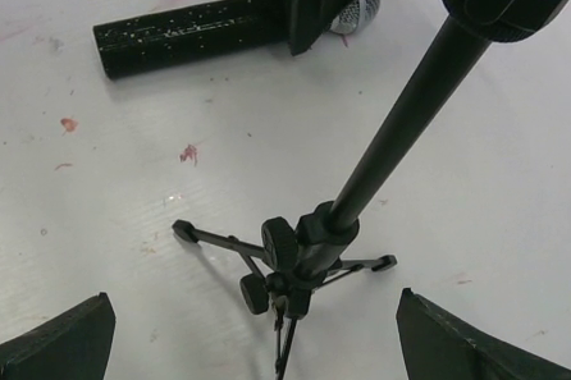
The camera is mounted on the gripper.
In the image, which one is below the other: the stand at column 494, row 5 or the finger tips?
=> The finger tips.
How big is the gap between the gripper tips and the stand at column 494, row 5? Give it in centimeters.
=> ~9.8 cm.
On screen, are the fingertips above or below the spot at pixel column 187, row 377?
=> Above.
